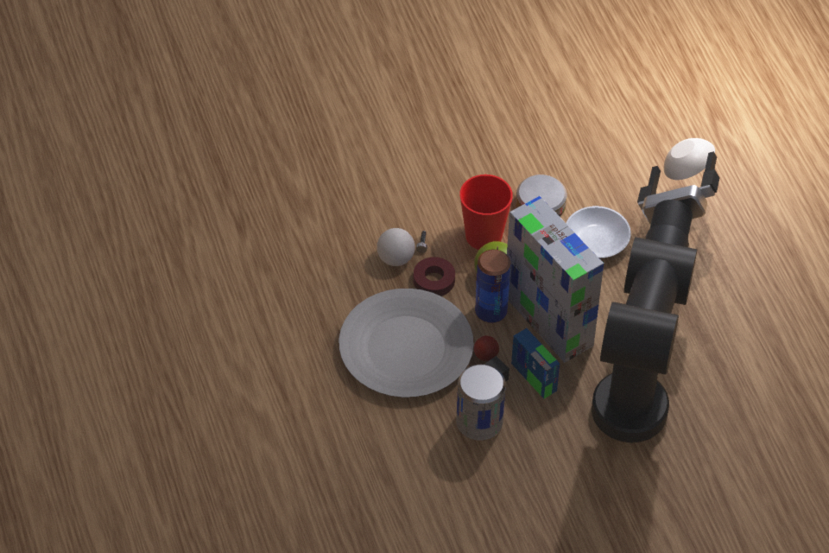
Give the depth of the box near (553, 278) relative to the camera. (in feet)
About 11.8 ft.
how far away is the ball near (486, 348) from the camera in this shot
(in feet)
About 12.1 ft.
what is distance of the surface at (667, 159) to the camera
(in feet)
About 12.6 ft.
Can you measure the ball near (486, 348) to the box near (553, 278), in feet?
About 0.6 ft.
Please tell me the depth of the surface at (588, 229) as seen from the camera. (in feet)
About 12.7 ft.
Range to the bowl near (687, 158), in feet?
About 12.5 ft.
